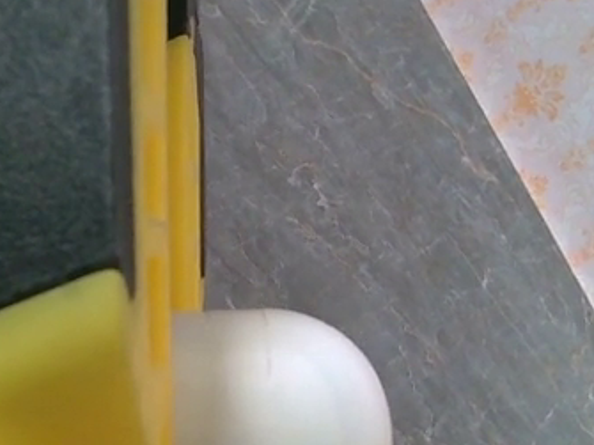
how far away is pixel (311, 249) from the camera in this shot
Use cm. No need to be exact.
Approx. 46 cm
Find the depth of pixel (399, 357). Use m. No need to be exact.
Approx. 0.45 m
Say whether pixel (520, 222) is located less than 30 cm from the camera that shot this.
No
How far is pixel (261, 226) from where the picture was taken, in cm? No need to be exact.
Approx. 45 cm
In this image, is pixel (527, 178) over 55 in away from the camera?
No
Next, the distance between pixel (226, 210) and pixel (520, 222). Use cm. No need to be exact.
Approx. 27 cm
